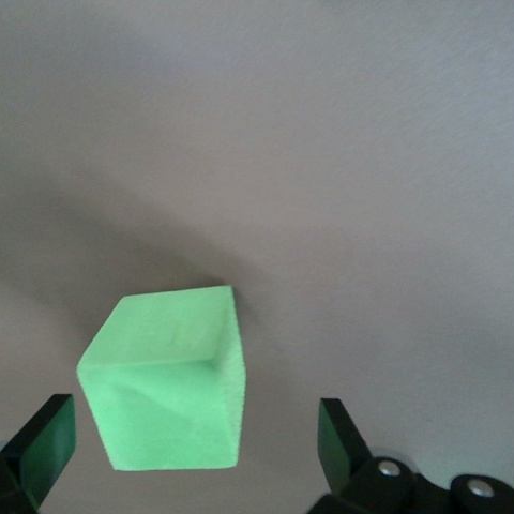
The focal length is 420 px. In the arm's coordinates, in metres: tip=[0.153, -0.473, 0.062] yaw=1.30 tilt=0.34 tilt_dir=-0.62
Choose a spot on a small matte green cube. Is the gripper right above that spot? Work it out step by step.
Small matte green cube: pixel (164, 382)
Spot straight below the gripper: (197, 418)
Gap right in the picture ≈ -0.011 m
Gap up in the picture ≈ 0.019 m
Picture right, in the arm's axes = (cos(yaw), sin(yaw)) = (cos(1.30), sin(1.30)) = (0.267, 0.964)
Picture up, in the arm's axes = (-sin(yaw), cos(yaw)) = (-0.964, 0.267)
Move = gap right · picture right + gap up · picture up = -0.011 · (0.267, 0.964) + 0.019 · (-0.964, 0.267) = (-0.021, -0.006) m
New position = tip + move = (0.153, -0.473) + (-0.021, -0.006) = (0.132, -0.479) m
Length of the move = √((-0.021)² + (-0.006)²) = 0.022 m
Lined up (within 0.02 m)? 0.022 ≥ 0.02, so no
